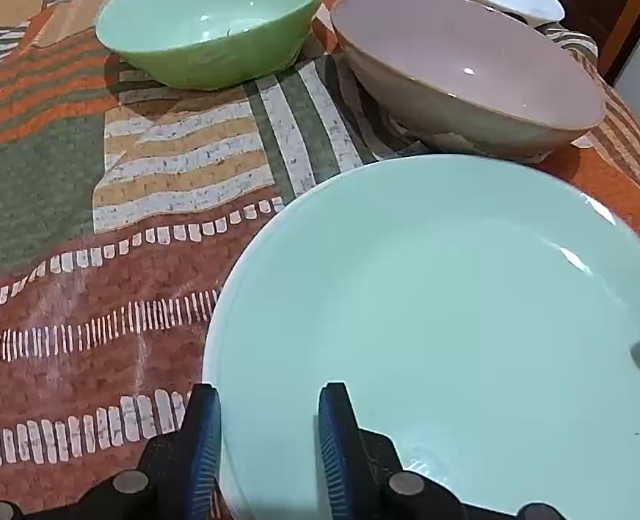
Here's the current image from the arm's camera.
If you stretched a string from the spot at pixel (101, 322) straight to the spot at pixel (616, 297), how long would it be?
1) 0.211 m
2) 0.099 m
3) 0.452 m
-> 1
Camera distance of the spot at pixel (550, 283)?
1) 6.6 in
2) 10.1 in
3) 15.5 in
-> 1
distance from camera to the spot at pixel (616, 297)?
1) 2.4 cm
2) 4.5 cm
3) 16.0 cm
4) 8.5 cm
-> 3
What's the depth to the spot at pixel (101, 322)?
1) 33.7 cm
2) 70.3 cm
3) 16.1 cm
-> 3
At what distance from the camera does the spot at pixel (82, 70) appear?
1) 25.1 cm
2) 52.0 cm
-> 1
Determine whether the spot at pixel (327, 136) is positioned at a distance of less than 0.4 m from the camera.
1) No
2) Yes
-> 2
